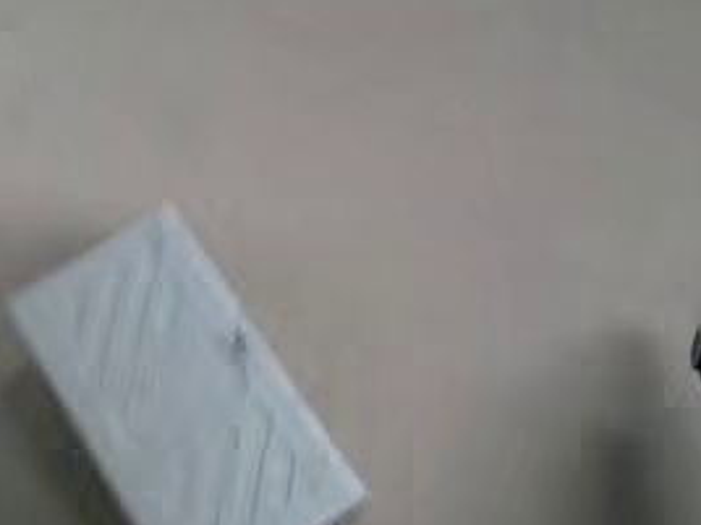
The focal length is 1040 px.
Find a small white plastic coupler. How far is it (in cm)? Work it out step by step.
Position in the image: (181, 408)
Edges: (93, 467), (271, 352)
Span in pixels = sqrt((271 - 93)^2 + (467 - 352)^2) = 212 px
Actual span ≈ 1.9 cm
Depth = focal length * actual span / span in pixels = 1040 * 1.9 / 212 = 9.3 cm
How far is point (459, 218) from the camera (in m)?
0.112
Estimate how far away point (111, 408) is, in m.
0.091
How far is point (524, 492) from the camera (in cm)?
10.1
